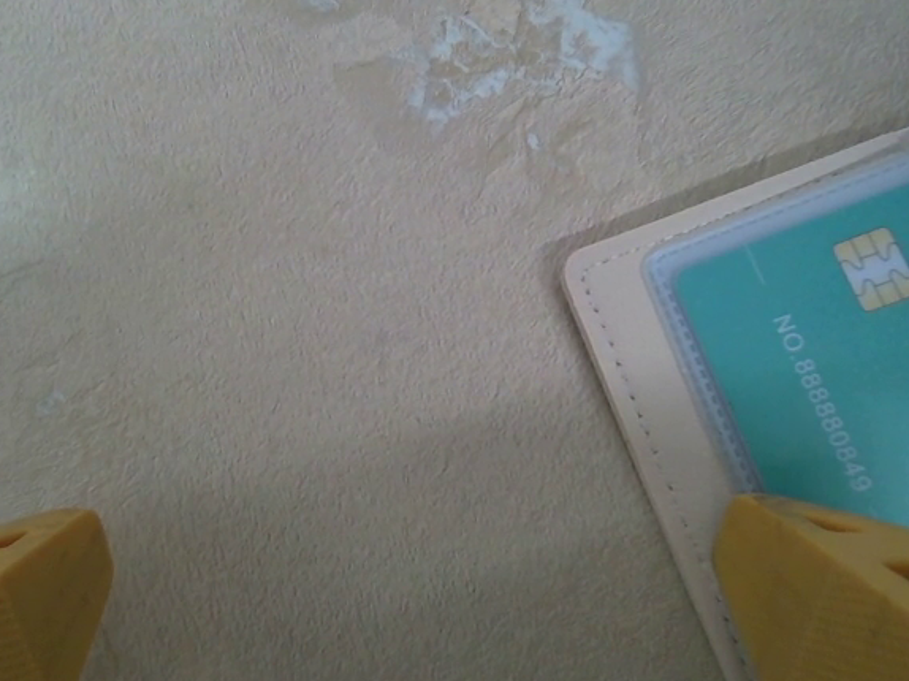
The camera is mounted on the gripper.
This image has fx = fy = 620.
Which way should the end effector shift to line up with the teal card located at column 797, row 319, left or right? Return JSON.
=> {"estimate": "right"}
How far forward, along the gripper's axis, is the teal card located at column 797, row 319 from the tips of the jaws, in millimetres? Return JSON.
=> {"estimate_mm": 18}
